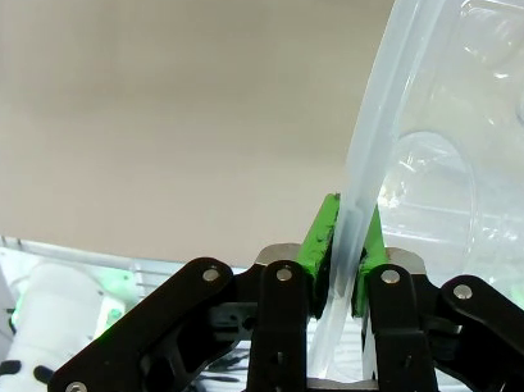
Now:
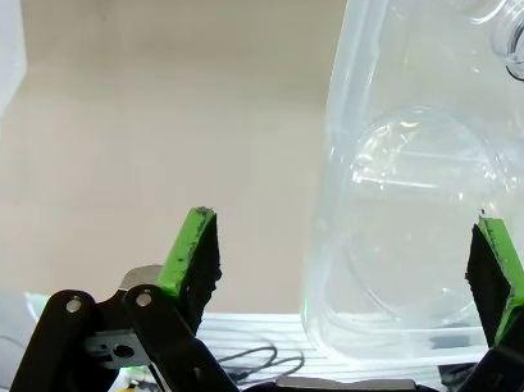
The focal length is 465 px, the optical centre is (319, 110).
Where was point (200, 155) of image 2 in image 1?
[200, 37]
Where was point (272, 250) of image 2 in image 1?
[279, 174]
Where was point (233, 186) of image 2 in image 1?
[237, 81]
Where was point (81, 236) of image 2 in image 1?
[51, 151]
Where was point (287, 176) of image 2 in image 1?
[303, 69]
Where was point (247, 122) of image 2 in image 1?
out of view
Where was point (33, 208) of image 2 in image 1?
[0, 114]
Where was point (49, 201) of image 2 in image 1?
[18, 104]
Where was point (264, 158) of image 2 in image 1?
[277, 43]
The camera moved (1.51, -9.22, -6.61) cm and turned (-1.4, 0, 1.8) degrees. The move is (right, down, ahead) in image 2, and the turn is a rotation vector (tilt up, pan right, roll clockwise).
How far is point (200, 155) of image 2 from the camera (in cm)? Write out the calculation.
Match in image 1: (200, 37)
Lens distortion: small
Without the rotation = (200, 37) rotated by (1.4, 0, -1.8) degrees = (197, 29)
Shift in y = 29 - 155 = -126 px
Pixels from centre = 29 - 110 = -81 px
Depth = (focal length · move down - pixels from centre · move ahead) / shift = (465 · (-9.22) - (-81) · (-6.61)) / (-126) = (-4287.3 - 535.41) / (-126) = -4822.71 / (-126) = 38.3 cm
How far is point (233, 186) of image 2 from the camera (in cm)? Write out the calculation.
Match in image 1: (237, 81)
Lens distortion: small
Without the rotation = (237, 81) rotated by (1.4, 0, -1.8) degrees = (236, 72)
Shift in y = 72 - 186 = -114 px
Pixels from centre = 72 - 110 = -38 px
Depth = (focal length · move down - pixels from centre · move ahead) / shift = (465 · (-9.22) - (-38) · (-6.61)) / (-114) = (-4287.3 - 251.18) / (-114) = -4538.48 / (-114) = 39.8 cm
